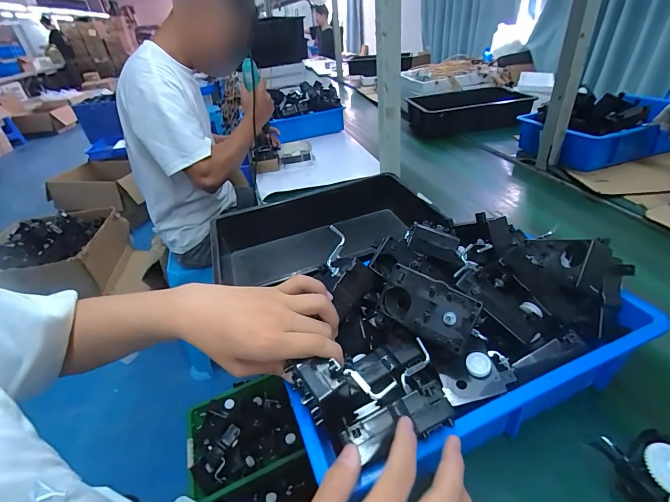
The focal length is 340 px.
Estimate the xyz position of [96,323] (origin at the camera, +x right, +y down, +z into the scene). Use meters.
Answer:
(-0.256, 0.077, 0.367)

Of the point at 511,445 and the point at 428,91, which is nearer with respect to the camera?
the point at 511,445

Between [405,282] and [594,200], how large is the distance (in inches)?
26.97

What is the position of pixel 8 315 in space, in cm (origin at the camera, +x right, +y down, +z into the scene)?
(-27.8, 5.5, 29.1)

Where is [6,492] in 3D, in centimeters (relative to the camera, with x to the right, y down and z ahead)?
(-18.1, 13.3, 18.9)

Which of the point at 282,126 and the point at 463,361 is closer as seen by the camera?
the point at 463,361

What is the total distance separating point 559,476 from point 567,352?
126mm

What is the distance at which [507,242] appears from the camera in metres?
0.481

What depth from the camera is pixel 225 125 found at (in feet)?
6.593

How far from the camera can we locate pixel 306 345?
0.317 metres

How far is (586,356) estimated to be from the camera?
35.8 cm

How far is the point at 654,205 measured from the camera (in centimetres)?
75.7

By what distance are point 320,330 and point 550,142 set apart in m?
0.966

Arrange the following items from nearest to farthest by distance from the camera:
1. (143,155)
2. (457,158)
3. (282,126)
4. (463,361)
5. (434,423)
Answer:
(434,423), (463,361), (143,155), (457,158), (282,126)

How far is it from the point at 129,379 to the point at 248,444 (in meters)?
0.798

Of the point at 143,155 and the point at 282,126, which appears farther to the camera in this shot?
the point at 282,126

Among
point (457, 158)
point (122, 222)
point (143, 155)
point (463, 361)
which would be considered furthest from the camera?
point (122, 222)

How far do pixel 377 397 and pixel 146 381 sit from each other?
56.17 inches

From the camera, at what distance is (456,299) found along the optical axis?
1.167ft

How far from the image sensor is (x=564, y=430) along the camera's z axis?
0.388 m

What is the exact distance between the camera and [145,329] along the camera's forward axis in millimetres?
345

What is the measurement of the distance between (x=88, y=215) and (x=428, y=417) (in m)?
2.360

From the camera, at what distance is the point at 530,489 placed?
34.7 cm
